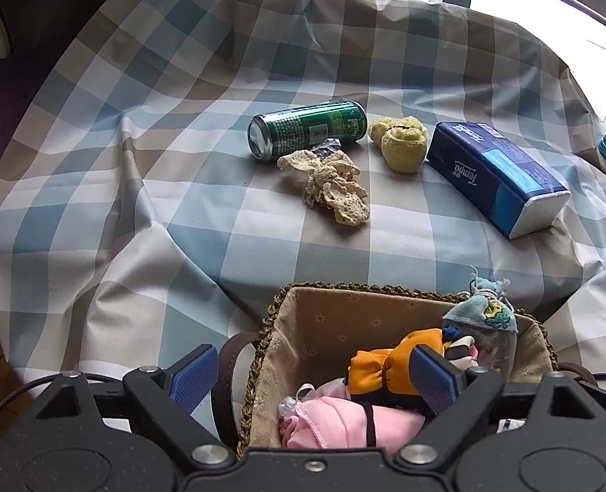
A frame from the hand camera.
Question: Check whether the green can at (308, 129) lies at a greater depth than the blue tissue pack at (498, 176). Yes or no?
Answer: yes

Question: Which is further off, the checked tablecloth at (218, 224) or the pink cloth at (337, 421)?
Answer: the checked tablecloth

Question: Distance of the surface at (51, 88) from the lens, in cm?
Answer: 41.7 centimetres

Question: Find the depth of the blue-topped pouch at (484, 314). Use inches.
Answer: 9.2 inches

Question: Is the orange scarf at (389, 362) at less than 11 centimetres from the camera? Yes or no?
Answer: no

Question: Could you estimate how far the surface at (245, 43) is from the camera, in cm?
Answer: 60.6 centimetres

